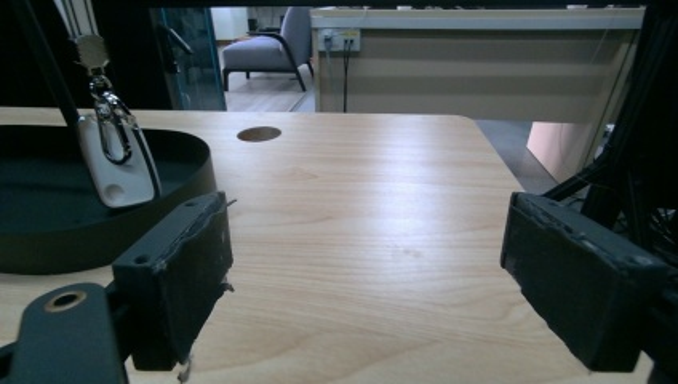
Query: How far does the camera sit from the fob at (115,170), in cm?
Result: 23.6cm
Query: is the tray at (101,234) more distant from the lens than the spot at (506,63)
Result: nope
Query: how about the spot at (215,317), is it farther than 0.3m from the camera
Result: nope
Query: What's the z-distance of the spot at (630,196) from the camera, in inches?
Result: 43.3in
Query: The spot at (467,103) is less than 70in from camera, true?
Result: yep
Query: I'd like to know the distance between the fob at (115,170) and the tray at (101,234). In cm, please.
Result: 6.1cm
